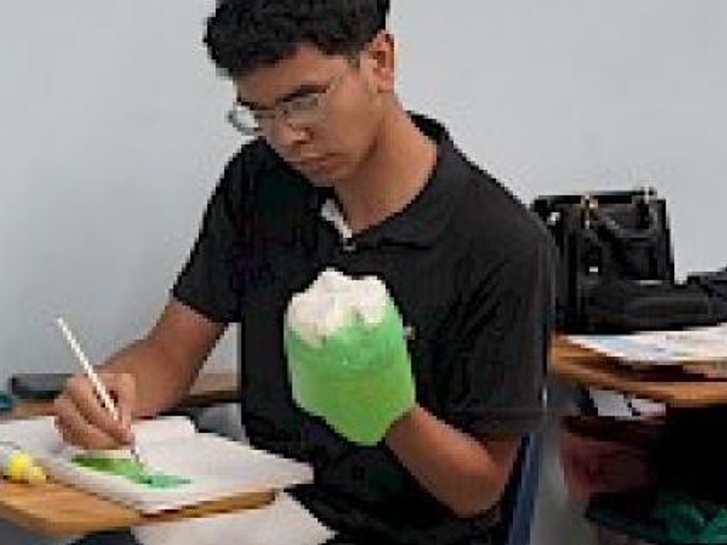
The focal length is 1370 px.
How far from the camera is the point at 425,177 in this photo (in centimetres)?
159

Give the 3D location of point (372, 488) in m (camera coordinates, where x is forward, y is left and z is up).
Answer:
(1.60, -0.01, -0.25)

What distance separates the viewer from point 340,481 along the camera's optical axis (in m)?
1.62

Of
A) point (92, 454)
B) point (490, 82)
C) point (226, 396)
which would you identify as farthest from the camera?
point (490, 82)

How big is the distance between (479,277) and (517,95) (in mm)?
908

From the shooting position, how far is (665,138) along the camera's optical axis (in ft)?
8.67

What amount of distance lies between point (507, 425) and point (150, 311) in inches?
26.2

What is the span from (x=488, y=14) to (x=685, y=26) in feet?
1.69

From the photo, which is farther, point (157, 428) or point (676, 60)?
point (676, 60)

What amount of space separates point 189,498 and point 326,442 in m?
0.37

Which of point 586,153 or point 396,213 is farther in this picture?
point 586,153

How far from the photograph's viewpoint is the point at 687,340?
2.13 m

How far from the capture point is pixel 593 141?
8.27 ft

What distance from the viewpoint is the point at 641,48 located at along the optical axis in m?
2.57

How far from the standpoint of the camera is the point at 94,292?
6.20ft

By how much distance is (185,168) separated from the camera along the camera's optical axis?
1.96m

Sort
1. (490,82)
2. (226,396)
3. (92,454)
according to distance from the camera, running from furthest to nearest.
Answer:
(490,82) → (226,396) → (92,454)

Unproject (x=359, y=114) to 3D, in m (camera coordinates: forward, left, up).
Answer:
(1.49, 0.00, 0.17)

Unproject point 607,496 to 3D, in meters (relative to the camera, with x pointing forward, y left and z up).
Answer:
(2.36, -0.41, -0.38)

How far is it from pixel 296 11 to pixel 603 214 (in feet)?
3.63

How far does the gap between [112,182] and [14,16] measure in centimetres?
27

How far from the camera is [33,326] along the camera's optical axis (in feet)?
6.05

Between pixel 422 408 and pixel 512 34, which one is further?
pixel 512 34
